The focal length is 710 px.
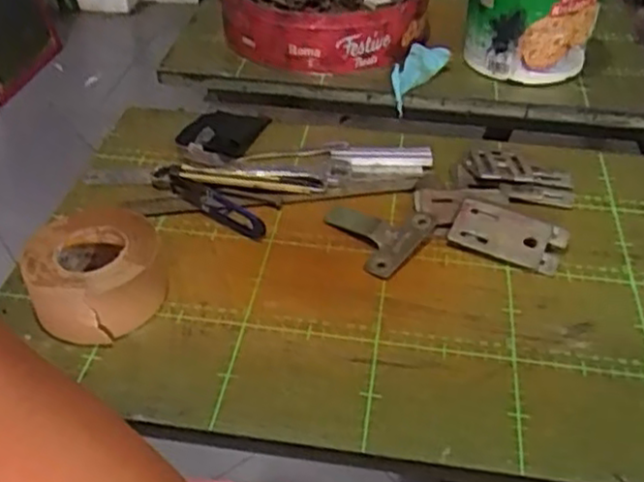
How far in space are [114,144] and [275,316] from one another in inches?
11.76

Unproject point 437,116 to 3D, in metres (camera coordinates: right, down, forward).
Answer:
(0.132, -0.143, 0.822)

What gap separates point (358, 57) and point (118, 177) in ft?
1.037

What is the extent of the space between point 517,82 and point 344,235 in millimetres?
349

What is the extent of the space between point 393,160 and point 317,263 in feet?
0.533

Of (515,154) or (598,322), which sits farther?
(515,154)

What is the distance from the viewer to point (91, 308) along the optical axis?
0.504 meters

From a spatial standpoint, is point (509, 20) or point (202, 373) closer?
point (202, 373)

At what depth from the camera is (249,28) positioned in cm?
83.5

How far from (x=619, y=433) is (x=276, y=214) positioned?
0.328 metres

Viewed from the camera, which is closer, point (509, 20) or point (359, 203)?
point (359, 203)

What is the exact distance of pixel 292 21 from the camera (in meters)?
0.795

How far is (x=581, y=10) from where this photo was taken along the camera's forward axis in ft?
2.559

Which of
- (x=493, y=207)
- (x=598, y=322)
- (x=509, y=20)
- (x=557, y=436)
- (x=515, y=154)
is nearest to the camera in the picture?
(x=557, y=436)

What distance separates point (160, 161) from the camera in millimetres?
704

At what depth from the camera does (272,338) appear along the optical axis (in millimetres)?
538

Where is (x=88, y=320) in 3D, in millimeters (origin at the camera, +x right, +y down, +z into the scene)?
(-167, 57, 508)

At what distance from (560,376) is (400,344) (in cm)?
11.8

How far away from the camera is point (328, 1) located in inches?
35.17

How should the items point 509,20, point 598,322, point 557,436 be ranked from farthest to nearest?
1. point 509,20
2. point 598,322
3. point 557,436

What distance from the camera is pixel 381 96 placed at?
2.701 feet

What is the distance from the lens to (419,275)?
59.6 cm

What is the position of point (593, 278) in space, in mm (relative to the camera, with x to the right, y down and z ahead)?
(226, 31, 595)
